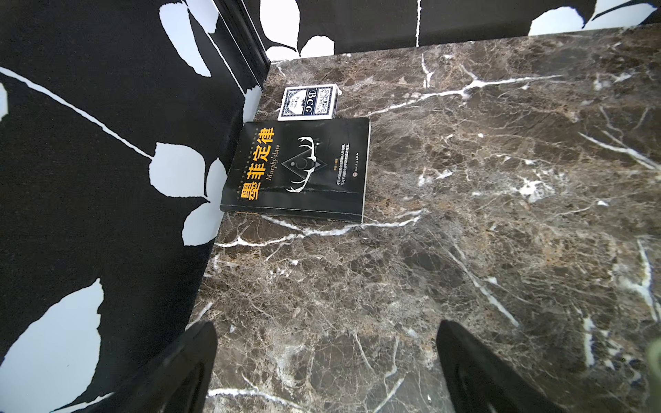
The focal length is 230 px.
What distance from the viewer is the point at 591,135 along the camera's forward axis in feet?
0.901

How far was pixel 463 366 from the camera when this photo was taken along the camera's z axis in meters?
0.081

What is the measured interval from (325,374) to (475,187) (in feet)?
0.871

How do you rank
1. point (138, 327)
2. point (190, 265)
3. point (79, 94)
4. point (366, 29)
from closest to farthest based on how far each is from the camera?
point (79, 94)
point (138, 327)
point (190, 265)
point (366, 29)

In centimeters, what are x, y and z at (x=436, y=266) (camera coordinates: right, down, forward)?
(12.5, 7.0, 25.9)

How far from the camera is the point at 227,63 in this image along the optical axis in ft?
1.310

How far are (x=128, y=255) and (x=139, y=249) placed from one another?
0.040 feet

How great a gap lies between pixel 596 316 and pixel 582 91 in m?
0.260

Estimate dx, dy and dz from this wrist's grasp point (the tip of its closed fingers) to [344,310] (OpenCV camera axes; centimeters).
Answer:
(2.2, 6.7, 16.8)

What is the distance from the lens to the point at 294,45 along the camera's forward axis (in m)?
0.435

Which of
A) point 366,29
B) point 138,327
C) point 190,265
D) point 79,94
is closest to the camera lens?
point 79,94

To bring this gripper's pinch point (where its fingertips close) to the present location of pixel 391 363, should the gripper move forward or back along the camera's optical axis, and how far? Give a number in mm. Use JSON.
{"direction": "forward", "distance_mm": 140}

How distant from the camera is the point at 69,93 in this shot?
208 millimetres

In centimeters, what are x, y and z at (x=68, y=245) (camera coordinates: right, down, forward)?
(-23.7, 4.0, 21.4)

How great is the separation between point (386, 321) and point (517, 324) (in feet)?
0.408

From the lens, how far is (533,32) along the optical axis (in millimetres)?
355

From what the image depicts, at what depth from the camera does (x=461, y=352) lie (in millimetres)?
82

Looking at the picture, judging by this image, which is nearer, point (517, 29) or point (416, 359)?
point (416, 359)

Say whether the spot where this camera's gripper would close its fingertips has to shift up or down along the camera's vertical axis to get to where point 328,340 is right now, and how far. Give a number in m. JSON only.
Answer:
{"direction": "down", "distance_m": 0.094}

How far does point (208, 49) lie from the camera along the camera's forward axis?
1.175ft

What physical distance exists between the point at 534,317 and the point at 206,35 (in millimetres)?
528

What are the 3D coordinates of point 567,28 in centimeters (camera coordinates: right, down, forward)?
(36.1, -23.8, 34.2)

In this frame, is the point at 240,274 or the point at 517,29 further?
the point at 517,29

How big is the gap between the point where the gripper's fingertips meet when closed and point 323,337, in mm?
187

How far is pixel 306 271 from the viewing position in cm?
29.0

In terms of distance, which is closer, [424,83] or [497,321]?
[497,321]

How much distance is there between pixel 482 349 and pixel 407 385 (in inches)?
7.70
